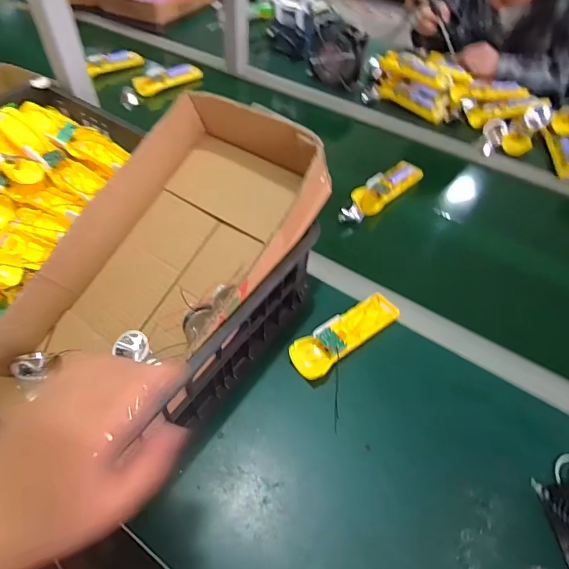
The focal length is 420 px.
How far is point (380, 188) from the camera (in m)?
0.727
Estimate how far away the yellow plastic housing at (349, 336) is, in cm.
55.8
